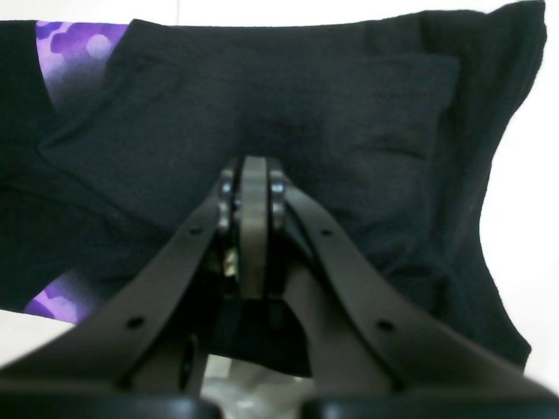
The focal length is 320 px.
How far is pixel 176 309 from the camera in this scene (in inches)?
2.40

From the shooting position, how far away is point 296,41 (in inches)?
6.21

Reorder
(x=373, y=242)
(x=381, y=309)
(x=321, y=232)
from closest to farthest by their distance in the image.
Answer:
(x=381, y=309) < (x=321, y=232) < (x=373, y=242)

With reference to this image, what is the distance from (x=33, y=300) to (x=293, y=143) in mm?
164

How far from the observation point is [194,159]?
0.514 ft

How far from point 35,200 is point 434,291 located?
0.208 metres

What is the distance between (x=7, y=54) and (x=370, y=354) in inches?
8.78

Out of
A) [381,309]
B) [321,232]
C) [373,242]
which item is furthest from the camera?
[373,242]

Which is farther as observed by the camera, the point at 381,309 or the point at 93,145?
the point at 93,145

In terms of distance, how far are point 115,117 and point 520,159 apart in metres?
0.209

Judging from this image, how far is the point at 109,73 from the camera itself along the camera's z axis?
15.7 centimetres

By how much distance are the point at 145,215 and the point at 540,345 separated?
0.213 metres

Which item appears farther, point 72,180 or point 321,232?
point 72,180

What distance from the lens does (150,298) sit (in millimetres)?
62

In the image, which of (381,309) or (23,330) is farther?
(23,330)

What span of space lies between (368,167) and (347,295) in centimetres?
9.8

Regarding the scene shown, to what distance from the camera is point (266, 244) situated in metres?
0.097

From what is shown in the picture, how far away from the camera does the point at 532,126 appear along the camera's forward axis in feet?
0.558

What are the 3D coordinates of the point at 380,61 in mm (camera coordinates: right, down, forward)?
(47, -70, 153)

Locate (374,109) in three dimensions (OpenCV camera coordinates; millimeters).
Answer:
(44, -47, 153)

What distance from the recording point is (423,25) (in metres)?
0.153

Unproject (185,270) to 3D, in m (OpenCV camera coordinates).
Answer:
(-0.021, 0.014, 0.071)

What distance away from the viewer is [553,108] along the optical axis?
16.9cm
